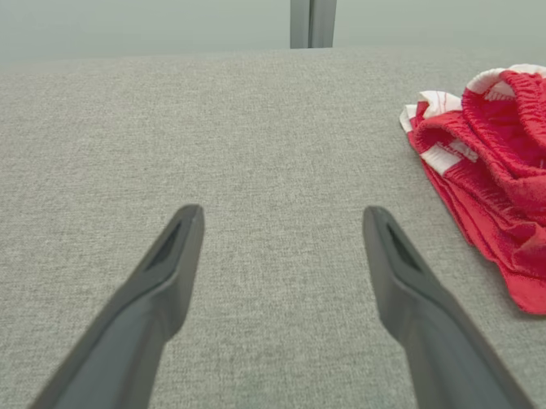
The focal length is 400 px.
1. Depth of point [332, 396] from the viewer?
It's about 14.8 centimeters away.
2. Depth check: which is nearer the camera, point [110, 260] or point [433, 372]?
Should be point [433, 372].
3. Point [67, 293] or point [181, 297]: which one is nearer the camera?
Closer: point [181, 297]
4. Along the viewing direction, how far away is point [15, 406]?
That's 14.5 centimeters.
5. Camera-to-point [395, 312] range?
About 8.3 centimeters from the camera.
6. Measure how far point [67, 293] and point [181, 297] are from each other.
It comes to 12.1 centimeters.
